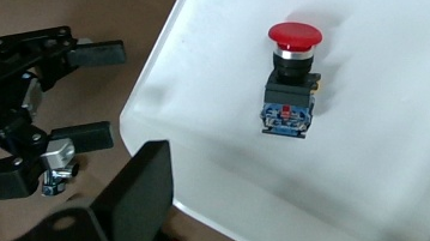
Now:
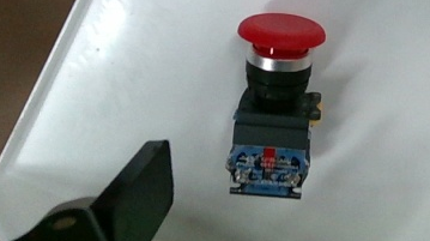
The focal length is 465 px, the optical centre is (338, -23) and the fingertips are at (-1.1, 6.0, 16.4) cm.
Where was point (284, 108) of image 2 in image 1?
[295, 82]
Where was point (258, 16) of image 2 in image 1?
[281, 24]
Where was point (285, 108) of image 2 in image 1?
[296, 82]
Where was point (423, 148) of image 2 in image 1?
[389, 112]
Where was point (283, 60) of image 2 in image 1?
[295, 52]
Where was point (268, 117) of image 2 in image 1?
[286, 86]
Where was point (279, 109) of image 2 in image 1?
[293, 82]
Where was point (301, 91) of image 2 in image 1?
[306, 72]
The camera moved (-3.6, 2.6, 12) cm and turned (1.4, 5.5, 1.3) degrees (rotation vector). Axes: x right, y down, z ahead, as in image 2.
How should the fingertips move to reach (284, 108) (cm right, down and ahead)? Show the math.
Match in image 1: (295, 82)
Lens distortion: small
With the camera's turn undone = (295, 82) rotated by (-1.4, -5.5, -1.3) degrees = (252, 97)
Disparity in x = 252 - 284 = -32 px
Pixels from centre = 252 - 338 = -86 px
Depth = (focal length * move right - pixels from centre * move ahead) / disparity = (465 * (-3.6) - (-86) * 12) / (-32) = (-1674 - (-1032)) / (-32) = -642 / (-32) = 20.1 cm
Right of the camera = (x - centre x) * depth / focal length = (284 - 338) * 20.1 / 465 = -2.3 cm
Down from the camera = (y - centre y) * depth / focal length = (108 - (-23)) * 20.1 / 465 = 5.7 cm
From the fingertips = (right, down, depth) - fingertips = (-2.3, 5.7, 20.1) - (-1.1, 6.0, 16.4) = (-1.2, -0.3, 3.7) cm
Would the fingertips close on that exact spot? no
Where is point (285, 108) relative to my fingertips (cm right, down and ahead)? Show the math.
Match in image 1: (296, 82)
Lens distortion: small
With the camera's turn undone = (296, 82) rotated by (-1.4, -5.5, -1.3) degrees = (253, 97)
Disparity in x = 253 - 285 = -32 px
Pixels from centre = 253 - 338 = -85 px
Depth = (focal length * move right - pixels from centre * move ahead) / disparity = (465 * (-3.6) - (-85) * 12) / (-32) = (-1674 - (-1020)) / (-32) = -654 / (-32) = 20.4 cm
Right of the camera = (x - centre x) * depth / focal length = (285 - 338) * 20.4 / 465 = -2.3 cm
Down from the camera = (y - centre y) * depth / focal length = (108 - (-23)) * 20.4 / 465 = 5.7 cm
From the fingertips = (right, down, depth) - fingertips = (-2.3, 5.7, 20.4) - (-1.1, 6.0, 16.4) = (-1.2, -0.3, 4.0) cm
Would the fingertips close on that exact spot? no
